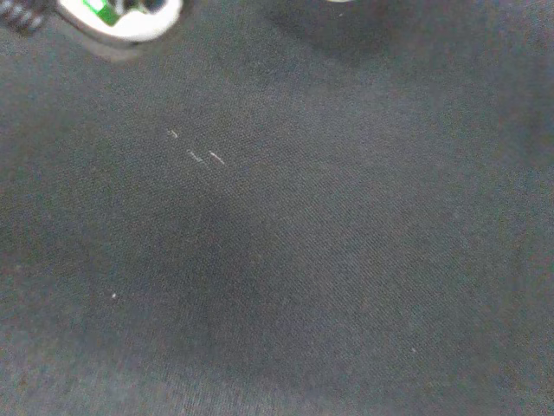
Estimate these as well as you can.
The real-world distance between the surface at column 52, row 17 and the cloth at column 303, row 259 is approximately 106 millimeters.
Judging by eye, the cloth at column 303, row 259 is 155 millimeters from the camera.
The direct distance between the surface at column 147, row 331 and the surface at column 137, row 134 works out to 57 millimeters.
The range from the camera to the surface at column 147, row 331 is 146 millimeters.
